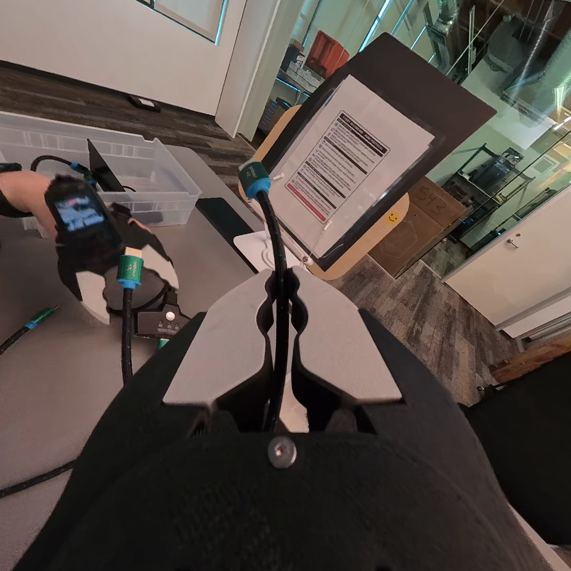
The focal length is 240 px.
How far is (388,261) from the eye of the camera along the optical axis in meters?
2.75

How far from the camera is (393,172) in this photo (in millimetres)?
438

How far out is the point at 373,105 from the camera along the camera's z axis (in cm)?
44.0

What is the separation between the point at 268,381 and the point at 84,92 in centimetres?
326.1

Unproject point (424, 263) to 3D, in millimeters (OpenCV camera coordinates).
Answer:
(2178, -347, 3753)

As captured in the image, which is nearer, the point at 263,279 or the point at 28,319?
the point at 263,279

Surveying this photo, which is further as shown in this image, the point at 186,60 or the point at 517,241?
the point at 517,241

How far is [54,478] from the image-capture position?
0.838ft

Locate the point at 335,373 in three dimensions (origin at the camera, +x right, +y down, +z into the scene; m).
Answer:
(0.015, 0.026, 0.071)

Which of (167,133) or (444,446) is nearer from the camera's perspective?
(444,446)

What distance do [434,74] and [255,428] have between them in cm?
70.4

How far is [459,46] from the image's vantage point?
4.62m

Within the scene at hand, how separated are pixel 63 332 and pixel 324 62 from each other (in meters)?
4.34

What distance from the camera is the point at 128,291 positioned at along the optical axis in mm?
248

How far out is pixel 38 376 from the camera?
0.981 ft

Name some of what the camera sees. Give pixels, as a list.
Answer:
- unplugged hdmi cable (276, 247)

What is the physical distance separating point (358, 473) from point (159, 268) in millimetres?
366

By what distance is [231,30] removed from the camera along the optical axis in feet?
8.69
